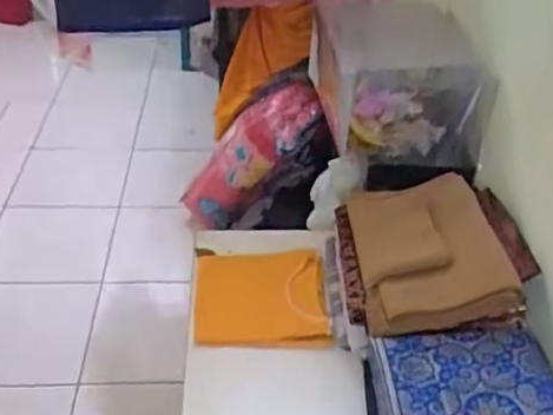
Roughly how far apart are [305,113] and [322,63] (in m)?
0.85

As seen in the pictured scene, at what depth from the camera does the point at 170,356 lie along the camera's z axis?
190.6cm

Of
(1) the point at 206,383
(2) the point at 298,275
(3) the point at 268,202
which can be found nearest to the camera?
(1) the point at 206,383

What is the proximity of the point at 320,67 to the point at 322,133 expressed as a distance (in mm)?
895

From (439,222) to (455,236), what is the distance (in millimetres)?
33

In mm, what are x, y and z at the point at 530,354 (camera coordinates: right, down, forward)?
(335, 194, 881)

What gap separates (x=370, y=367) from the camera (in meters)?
0.93

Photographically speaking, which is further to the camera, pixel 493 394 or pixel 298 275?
pixel 298 275

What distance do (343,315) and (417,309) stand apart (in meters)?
0.13

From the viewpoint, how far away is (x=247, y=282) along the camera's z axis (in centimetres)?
118.6

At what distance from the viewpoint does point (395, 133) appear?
117.0 cm

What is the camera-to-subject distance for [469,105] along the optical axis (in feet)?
3.41

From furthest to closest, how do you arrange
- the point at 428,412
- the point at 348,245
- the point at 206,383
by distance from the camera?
the point at 348,245, the point at 206,383, the point at 428,412

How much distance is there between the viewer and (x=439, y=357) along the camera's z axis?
0.86 metres

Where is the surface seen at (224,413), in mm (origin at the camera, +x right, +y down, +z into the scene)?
(-69, 276, 906)

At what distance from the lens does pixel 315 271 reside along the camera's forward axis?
113.7cm

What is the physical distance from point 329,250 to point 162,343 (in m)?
0.96

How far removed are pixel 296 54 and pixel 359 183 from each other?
0.93m

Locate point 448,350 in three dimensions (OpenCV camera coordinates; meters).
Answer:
(0.225, 0.187, 0.874)

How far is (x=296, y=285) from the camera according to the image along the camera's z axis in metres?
1.16

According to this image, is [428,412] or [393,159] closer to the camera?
[428,412]

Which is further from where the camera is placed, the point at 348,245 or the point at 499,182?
the point at 499,182

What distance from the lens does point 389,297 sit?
92.7 centimetres
